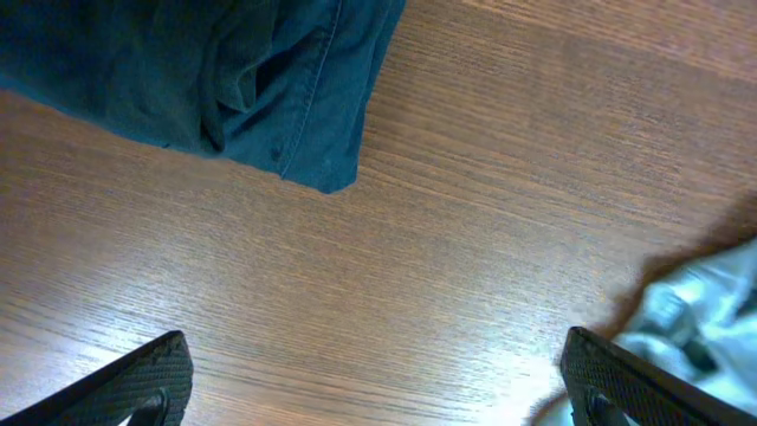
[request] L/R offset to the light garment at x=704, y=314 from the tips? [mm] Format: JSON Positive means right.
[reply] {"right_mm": 209}
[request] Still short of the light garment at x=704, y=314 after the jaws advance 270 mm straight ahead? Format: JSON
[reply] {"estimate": false}
